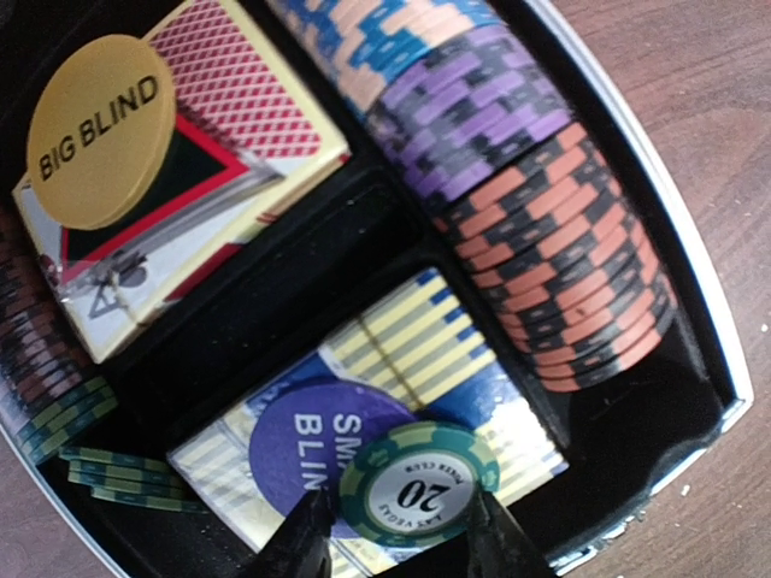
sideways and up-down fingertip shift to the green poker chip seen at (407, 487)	right: 0 centimetres / up: 1 centimetre
